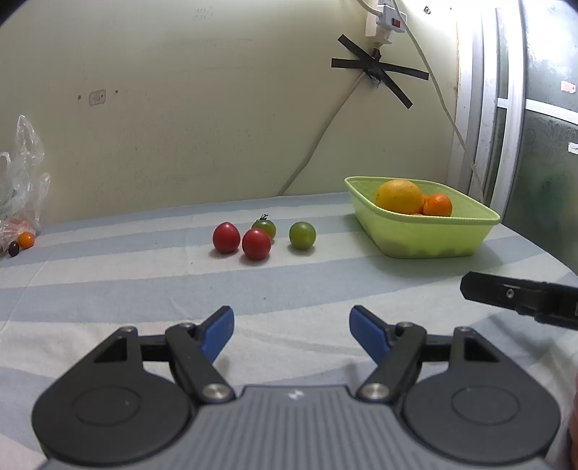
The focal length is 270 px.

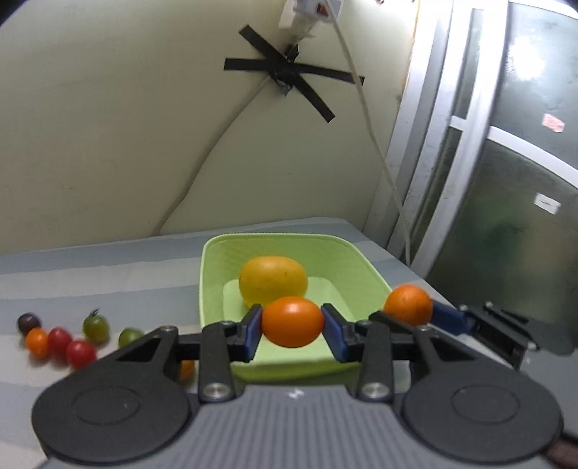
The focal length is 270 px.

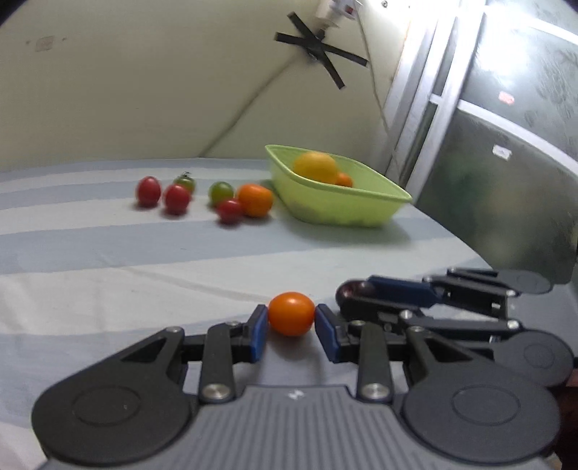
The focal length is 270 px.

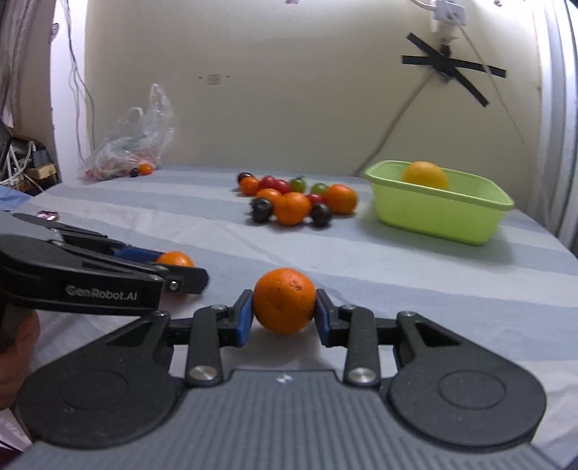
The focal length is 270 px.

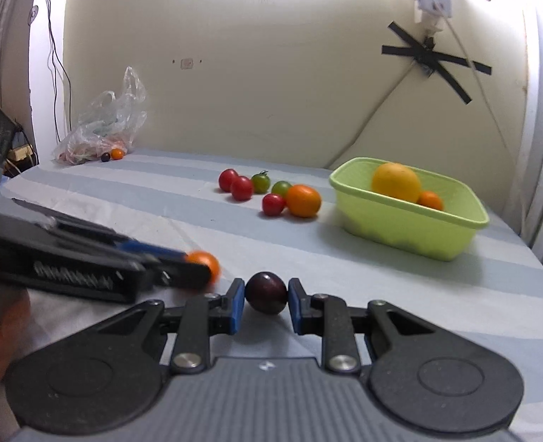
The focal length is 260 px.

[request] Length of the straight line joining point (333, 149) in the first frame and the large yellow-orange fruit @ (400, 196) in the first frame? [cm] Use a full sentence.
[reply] As the crow flies, point (333, 149) in the first frame to the large yellow-orange fruit @ (400, 196) in the first frame is 22.6 cm.
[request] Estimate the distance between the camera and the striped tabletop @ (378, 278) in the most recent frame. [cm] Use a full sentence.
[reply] From the lens, the striped tabletop @ (378, 278) in the most recent frame is about 20.1 cm away.
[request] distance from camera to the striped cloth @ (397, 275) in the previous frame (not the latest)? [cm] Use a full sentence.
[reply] The distance between the lens and the striped cloth @ (397, 275) in the previous frame (not the latest) is 19.5 cm.
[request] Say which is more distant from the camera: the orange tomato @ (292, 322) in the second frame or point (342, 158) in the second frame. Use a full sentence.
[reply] Checking the orange tomato @ (292, 322) in the second frame against point (342, 158) in the second frame, the farther from the camera turns out to be point (342, 158) in the second frame.
